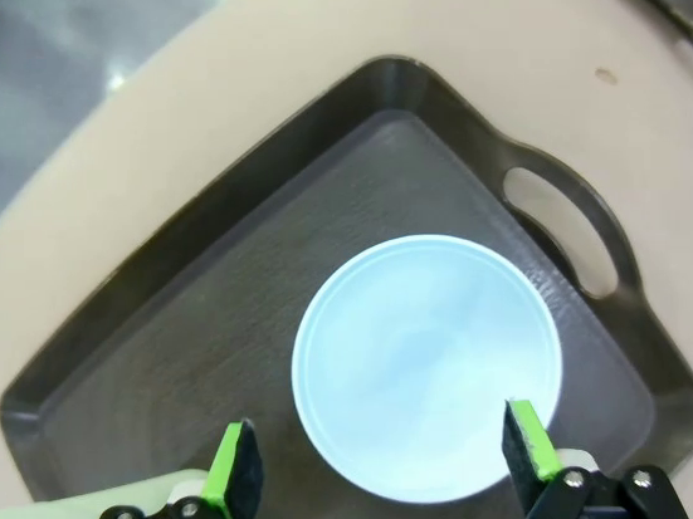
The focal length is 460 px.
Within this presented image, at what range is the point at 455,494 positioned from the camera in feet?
0.56

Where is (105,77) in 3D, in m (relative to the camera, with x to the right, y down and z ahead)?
(-0.906, -0.682, 1.454)

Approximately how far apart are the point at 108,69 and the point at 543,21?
1.67 m

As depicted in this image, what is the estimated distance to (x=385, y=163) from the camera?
0.851 feet

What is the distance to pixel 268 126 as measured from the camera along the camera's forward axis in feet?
0.92

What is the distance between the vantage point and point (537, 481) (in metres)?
0.09

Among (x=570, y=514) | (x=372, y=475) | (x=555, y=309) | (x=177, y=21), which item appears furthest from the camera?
(x=177, y=21)

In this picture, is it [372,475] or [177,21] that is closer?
[372,475]

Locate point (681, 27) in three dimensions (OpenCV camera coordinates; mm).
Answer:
(243, -169, 236)

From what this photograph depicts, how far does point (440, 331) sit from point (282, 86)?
0.19 m

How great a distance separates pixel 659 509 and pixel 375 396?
5.26 inches

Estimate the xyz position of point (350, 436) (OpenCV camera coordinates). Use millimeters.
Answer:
(2, 75, 185)

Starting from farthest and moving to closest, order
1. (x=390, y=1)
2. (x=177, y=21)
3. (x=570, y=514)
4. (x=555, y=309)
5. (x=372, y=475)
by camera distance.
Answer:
(x=177, y=21) > (x=390, y=1) > (x=555, y=309) > (x=372, y=475) > (x=570, y=514)

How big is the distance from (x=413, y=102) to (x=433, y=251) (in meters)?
0.11

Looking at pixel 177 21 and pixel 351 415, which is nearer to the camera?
pixel 351 415

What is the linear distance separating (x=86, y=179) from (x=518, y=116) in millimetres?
307

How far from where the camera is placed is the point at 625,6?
25.0 centimetres

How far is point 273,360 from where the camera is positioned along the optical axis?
251 millimetres

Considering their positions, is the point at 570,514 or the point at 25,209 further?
the point at 25,209

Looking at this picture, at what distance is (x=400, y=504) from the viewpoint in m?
0.22

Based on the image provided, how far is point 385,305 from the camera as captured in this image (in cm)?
19.7

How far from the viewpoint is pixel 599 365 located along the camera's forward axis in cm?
21.6

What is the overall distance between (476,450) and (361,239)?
12.9 cm
